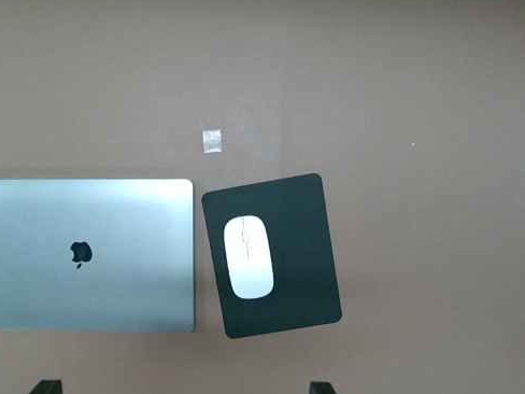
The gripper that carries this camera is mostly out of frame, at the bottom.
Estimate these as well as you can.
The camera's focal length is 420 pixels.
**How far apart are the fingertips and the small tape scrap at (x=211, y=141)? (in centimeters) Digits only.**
43.1

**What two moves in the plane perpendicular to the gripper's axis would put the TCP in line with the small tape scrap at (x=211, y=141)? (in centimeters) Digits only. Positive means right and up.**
[0.7, 15.0]

